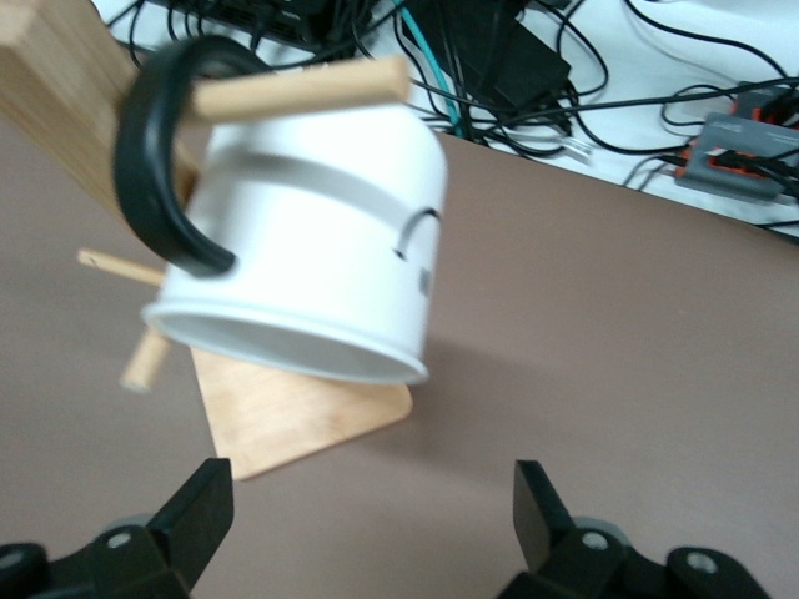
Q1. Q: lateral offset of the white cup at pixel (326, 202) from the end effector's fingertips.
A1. 1.2 centimetres to the left

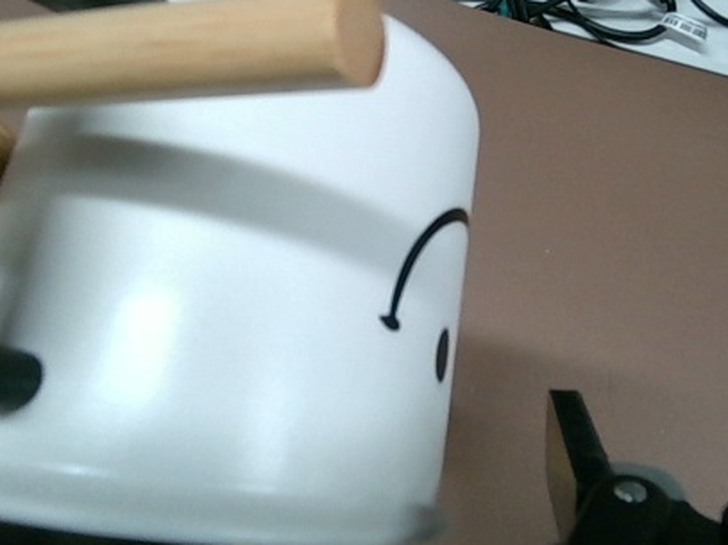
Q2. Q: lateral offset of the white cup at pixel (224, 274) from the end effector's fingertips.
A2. 2.0 centimetres to the left

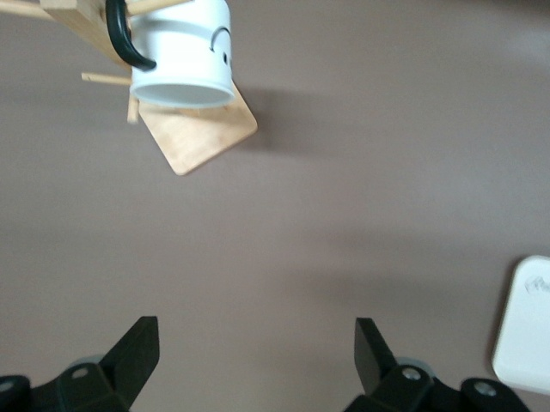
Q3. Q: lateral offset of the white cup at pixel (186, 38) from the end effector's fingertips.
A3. 6.4 centimetres to the left

